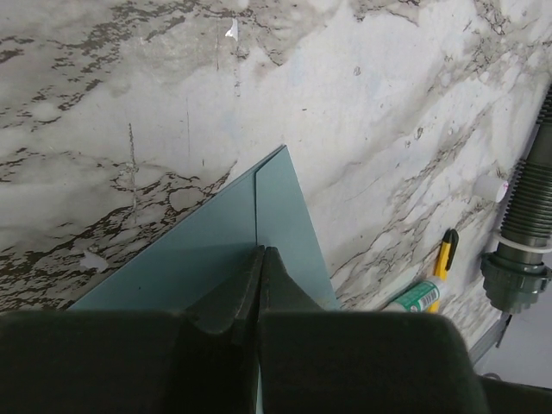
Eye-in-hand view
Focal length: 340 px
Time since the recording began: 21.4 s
Seen from the camera, which is farther off, pixel (139, 164) or the envelope at pixel (285, 224)? Answer: envelope at pixel (285, 224)
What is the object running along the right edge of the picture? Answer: It is a dark grey ribbed plastic hose or pipe with a wider fitting at its lower end.
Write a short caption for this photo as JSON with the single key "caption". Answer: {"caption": "A dark gripper over a folded teal sheet on a marble-patterned surface"}
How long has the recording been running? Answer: 21.4 s
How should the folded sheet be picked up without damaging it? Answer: Grip it lightly, without creasing it.
